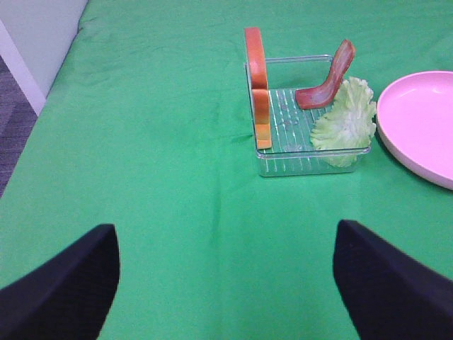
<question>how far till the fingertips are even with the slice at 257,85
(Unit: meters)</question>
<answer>0.299 m.</answer>
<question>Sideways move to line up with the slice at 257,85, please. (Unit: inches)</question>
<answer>Right by 1.7 in.</answer>
